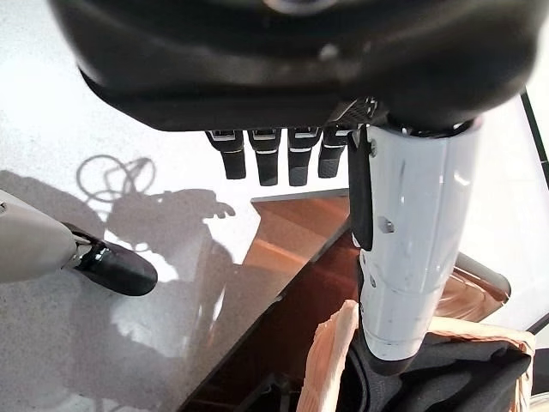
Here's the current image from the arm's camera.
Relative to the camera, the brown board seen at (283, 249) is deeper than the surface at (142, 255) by 120mm.
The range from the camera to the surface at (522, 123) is 1298mm.
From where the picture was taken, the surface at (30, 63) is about 453mm away.
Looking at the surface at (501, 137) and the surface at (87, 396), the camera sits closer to the surface at (87, 396).
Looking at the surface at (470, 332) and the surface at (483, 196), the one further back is the surface at (483, 196).
